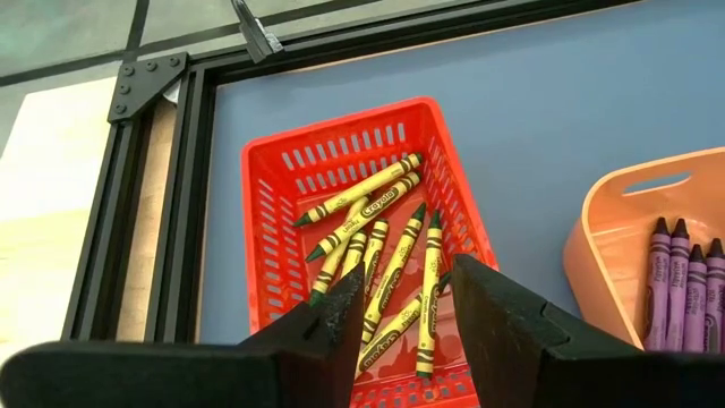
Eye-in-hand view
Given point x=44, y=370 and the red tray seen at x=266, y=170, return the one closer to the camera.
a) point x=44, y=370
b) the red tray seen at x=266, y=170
a)
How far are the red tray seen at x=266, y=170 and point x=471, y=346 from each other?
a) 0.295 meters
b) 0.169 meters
b)
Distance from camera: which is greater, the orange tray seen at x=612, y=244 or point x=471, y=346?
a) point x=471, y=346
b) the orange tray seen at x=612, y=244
b)
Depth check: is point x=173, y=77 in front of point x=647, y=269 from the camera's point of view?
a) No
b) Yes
a)
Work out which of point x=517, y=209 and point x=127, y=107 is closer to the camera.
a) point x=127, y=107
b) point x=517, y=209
b)
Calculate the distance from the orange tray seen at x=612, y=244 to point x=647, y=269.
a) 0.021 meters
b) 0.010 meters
a)
